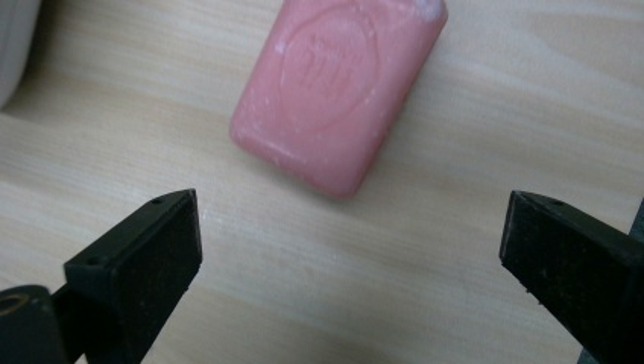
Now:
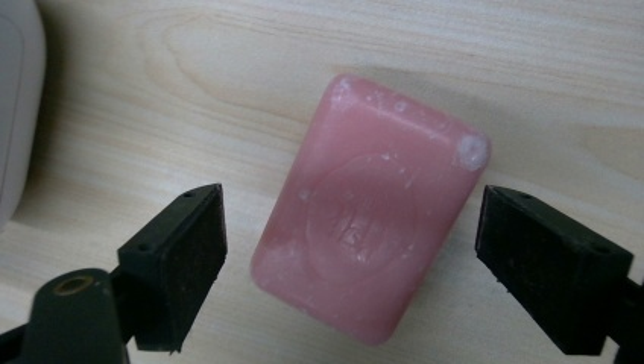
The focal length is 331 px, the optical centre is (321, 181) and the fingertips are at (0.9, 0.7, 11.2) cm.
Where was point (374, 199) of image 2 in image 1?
[341, 47]
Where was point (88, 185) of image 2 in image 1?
[84, 79]
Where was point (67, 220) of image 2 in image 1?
[61, 113]
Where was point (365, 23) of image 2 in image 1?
out of view
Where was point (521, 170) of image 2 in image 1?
[476, 54]
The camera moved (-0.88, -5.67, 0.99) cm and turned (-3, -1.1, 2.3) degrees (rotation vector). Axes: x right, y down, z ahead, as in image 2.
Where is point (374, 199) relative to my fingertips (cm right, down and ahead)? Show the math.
Match in image 1: (341, 47)
Lens distortion: small
Corrected for the turn = (341, 47) rotated by (3, 1.1, -2.3) degrees = (342, 25)
Shift in y = 25 - 199 = -174 px
Pixels from centre = 25 - 181 = -156 px
Depth = (focal length × move down - pixels from centre × move ahead) / shift = (331 × (-5.67) - (-156) × 0.99) / (-174) = (-1876.77 - (-154.44)) / (-174) = -1722.33 / (-174) = 9.9 cm
Right of the camera = (x - centre x) × depth / focal length = (374 - 321) × 9.9 / 331 = 1.6 cm
Down from the camera = (y - centre y) × depth / focal length = (199 - 181) × 9.9 / 331 = 0.5 cm
From the fingertips = (right, down, depth) - fingertips = (1.6, 0.5, 9.9) - (0.9, 0.7, 11.2) = (0.7, -0.2, -1.3) cm
If I closed now, would that point be between the fingertips? yes
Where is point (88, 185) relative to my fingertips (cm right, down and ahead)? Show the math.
Match in image 1: (84, 79)
Lens distortion: small
Corrected for the turn = (84, 79) rotated by (3, 1.1, -2.3) degrees = (85, 71)
Shift in y = 71 - 185 = -114 px
Pixels from centre = 71 - 181 = -110 px
Depth = (focal length × move down - pixels from centre × move ahead) / shift = (331 × (-5.67) - (-110) × 0.99) / (-114) = (-1876.77 - (-108.9)) / (-114) = -1767.87 / (-114) = 15.5 cm
Right of the camera = (x - centre x) × depth / focal length = (88 - 321) × 15.5 / 331 = -10.9 cm
Down from the camera = (y - centre y) × depth / focal length = (185 - 181) × 15.5 / 331 = 0.2 cm
From the fingertips = (right, down, depth) - fingertips = (-10.9, 0.2, 15.5) - (0.9, 0.7, 11.2) = (-11.8, -0.5, 4.3) cm
If I closed now, would that point be between the fingertips? no
